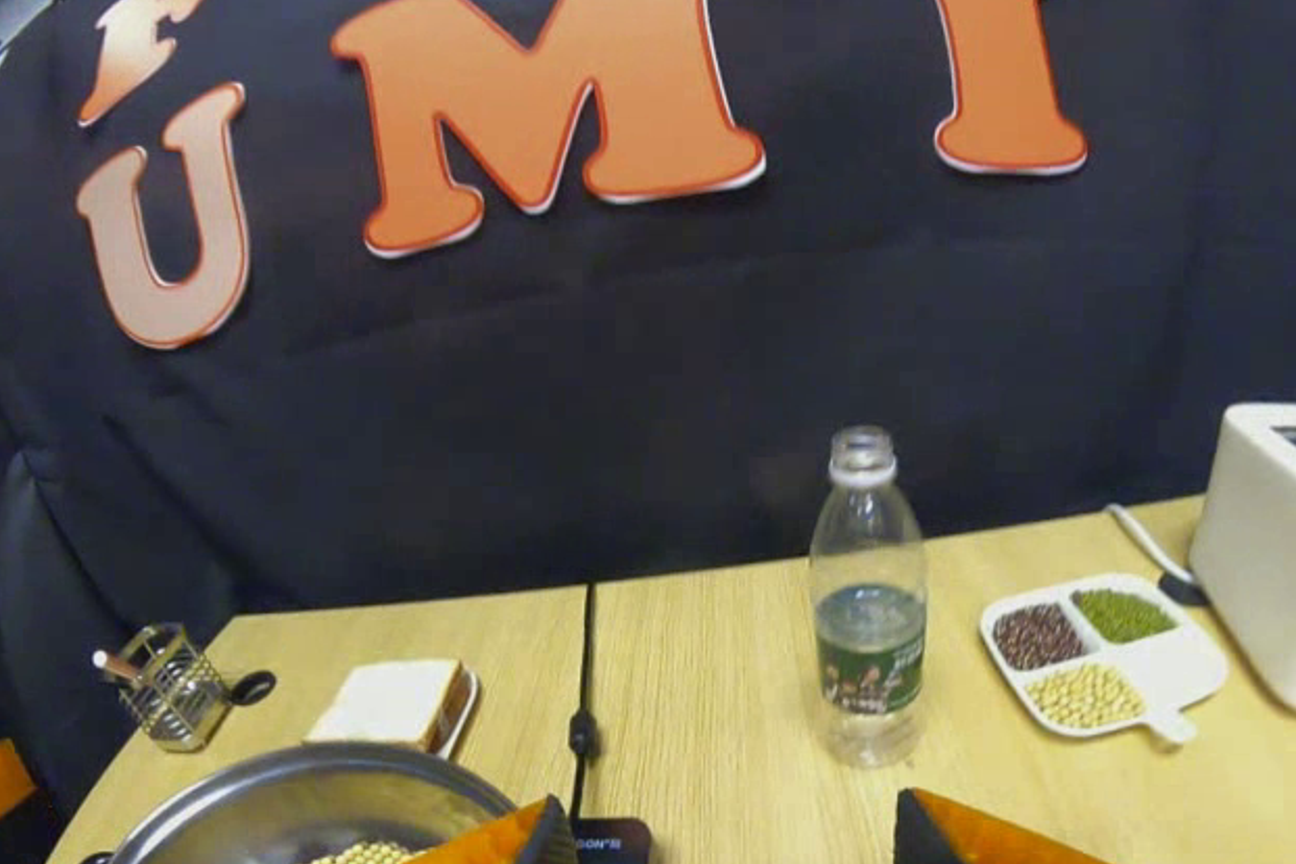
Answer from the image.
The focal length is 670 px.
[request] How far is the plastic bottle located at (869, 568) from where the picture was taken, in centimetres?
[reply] Roughly 29.9 centimetres from the viewpoint.
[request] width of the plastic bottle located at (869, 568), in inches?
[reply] Probably around 2.2 inches.
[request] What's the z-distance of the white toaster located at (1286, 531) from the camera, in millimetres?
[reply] 308 millimetres, roughly.
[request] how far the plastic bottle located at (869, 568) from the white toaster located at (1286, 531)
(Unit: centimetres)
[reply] That's roughly 28.9 centimetres.
